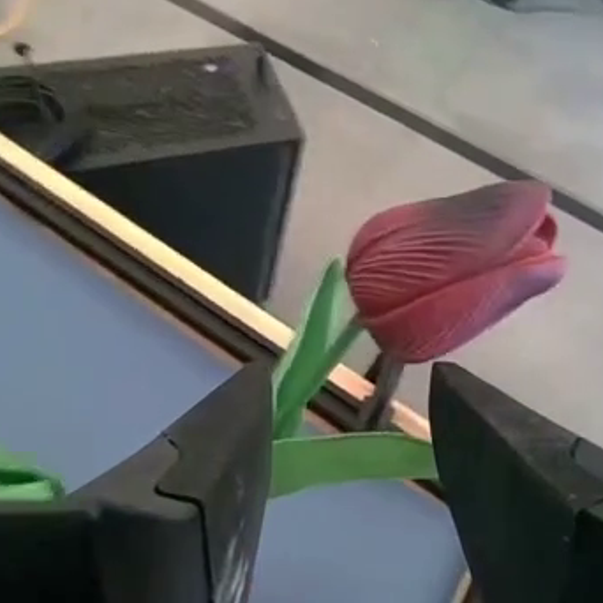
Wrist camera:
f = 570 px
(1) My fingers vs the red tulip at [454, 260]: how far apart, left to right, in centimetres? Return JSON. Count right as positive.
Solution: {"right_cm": 2.2}
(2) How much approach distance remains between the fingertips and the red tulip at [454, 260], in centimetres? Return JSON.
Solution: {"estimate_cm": 2.0}
